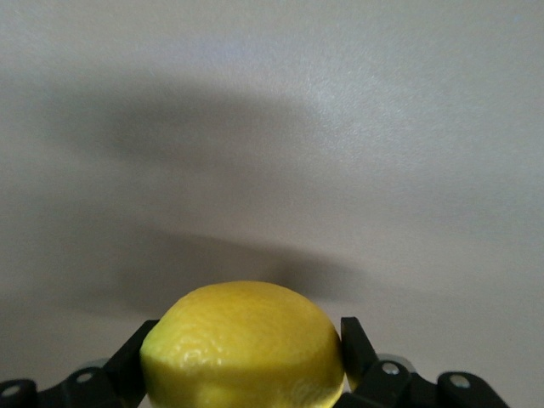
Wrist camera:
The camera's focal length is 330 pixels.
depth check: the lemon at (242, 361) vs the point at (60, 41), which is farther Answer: point at (60, 41)
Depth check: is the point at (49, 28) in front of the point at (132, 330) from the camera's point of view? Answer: yep
